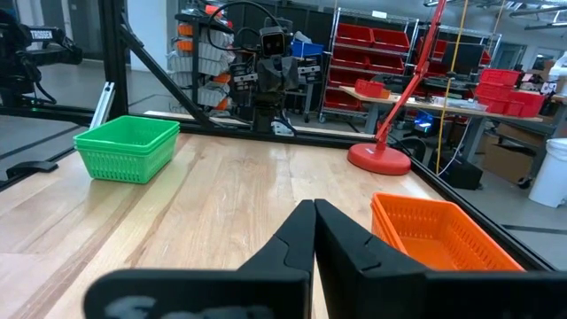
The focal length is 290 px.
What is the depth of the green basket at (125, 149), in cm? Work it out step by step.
Physical span ≈ 15.1 cm
Opposite edges: (76, 143), (172, 154)
Span in pixels = √((172 - 76)² + (154 - 143)²) = 97 px
Depth = focal length · physical span / span in pixels = 290 · 15.1 / 97 = 45.1 cm
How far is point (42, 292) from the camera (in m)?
0.256
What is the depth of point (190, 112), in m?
0.709
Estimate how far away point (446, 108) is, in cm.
237.5
